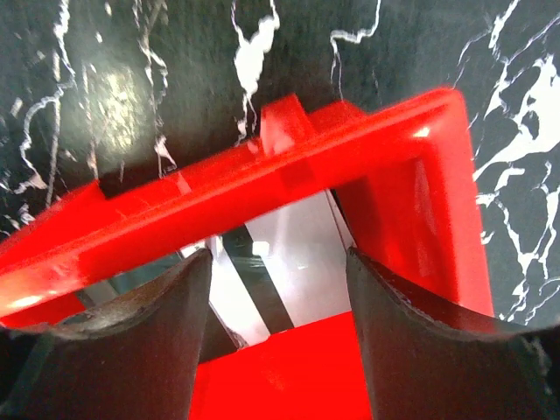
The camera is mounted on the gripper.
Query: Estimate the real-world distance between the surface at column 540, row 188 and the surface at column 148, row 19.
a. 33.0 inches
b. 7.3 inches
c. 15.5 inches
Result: b
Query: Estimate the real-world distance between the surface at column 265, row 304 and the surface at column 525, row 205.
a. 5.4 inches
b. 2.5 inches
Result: a
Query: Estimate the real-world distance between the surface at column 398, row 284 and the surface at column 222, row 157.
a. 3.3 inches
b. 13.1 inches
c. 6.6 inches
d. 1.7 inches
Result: a
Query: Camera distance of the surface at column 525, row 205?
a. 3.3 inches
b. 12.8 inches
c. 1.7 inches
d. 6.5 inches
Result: d
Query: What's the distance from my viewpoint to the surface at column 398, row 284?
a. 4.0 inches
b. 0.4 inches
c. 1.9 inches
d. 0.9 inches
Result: a
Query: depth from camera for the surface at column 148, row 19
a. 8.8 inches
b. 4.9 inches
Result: b
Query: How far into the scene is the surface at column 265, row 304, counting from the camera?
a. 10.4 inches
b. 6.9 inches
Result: b
